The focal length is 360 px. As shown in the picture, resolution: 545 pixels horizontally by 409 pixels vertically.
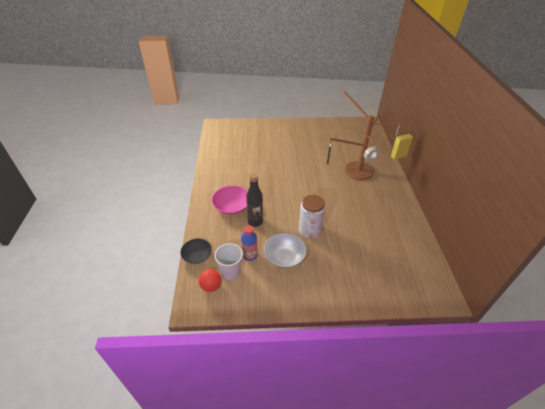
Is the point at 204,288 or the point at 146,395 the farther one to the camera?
the point at 204,288

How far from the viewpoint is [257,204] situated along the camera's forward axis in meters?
1.28

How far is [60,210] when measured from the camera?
2.42 meters

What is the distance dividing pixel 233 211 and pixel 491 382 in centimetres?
92.6

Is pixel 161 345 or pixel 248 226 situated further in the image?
pixel 248 226

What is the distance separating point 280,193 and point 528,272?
5.431 feet

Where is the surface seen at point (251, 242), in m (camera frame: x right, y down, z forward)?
(-0.069, 0.125, 1.181)

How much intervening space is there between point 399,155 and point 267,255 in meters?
0.70

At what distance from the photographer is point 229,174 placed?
158.2cm

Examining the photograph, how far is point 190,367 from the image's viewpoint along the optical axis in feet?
2.27

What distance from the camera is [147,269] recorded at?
6.861ft

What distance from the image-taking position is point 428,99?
1.36 meters

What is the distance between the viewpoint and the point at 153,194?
2.55m

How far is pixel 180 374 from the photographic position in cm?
71.8

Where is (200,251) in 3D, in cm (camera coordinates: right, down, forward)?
(-25.6, 16.6, 127.2)

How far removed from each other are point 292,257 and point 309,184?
15.83 inches

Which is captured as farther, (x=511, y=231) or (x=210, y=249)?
(x=210, y=249)
